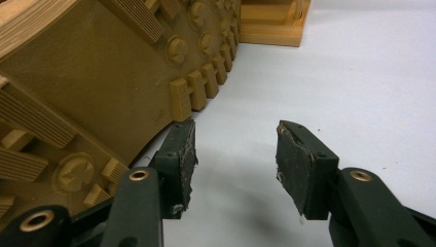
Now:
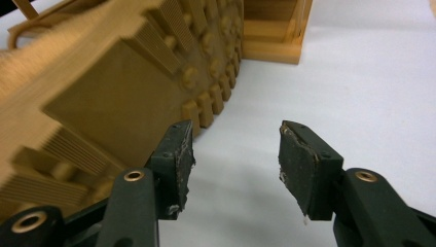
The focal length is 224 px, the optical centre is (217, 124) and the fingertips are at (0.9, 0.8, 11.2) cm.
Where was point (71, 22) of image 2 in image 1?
out of view
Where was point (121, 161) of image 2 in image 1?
[98, 138]
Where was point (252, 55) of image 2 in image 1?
[250, 38]
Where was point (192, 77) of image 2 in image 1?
[180, 50]
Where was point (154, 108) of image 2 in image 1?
[136, 81]
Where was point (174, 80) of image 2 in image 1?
[158, 51]
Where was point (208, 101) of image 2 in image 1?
[199, 80]
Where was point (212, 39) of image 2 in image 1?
[201, 9]
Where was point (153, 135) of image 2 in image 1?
[137, 113]
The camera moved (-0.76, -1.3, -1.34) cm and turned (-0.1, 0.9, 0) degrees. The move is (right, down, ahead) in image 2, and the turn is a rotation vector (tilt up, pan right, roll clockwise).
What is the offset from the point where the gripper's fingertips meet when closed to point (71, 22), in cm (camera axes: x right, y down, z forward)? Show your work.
In image 1: out of view, so can't triangulate
Estimated depth: about 12.0 cm
Right of the camera = (x - centre x) * depth / focal length = (71 - 217) * 12.0 / 224 = -7.8 cm
Down from the camera = (y - centre y) * depth / focal length = (22 - 124) * 12.0 / 224 = -5.5 cm
Offset = (right, down, depth) - fingertips = (-7.8, -5.5, 12.0) - (0.9, 0.8, 11.2) = (-8.7, -6.3, 0.8) cm
Would the fingertips close on that exact spot? no
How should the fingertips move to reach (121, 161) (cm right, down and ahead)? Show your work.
In image 1: (98, 138)
Lens distortion: small
Corrected for the turn = (98, 138) rotated by (0.1, -0.9, 0) degrees = (93, 138)
Shift in x = 93 - 121 = -28 px
Pixels from centre = 93 - 217 = -124 px
Depth = (focal length * move right - pixels from centre * move ahead) / shift = (224 * (-0.76) - (-124) * (-1.34)) / (-28) = (-170.24 - 166.16) / (-28) = -336.4 / (-28) = 12.0 cm
Right of the camera = (x - centre x) * depth / focal length = (121 - 217) * 12.0 / 224 = -5.1 cm
Down from the camera = (y - centre y) * depth / focal length = (161 - 124) * 12.0 / 224 = 2.0 cm
Offset = (right, down, depth) - fingertips = (-5.1, 2.0, 12.0) - (0.9, 0.8, 11.2) = (-6.0, 1.2, 0.8) cm
Would the fingertips close on that exact spot? no
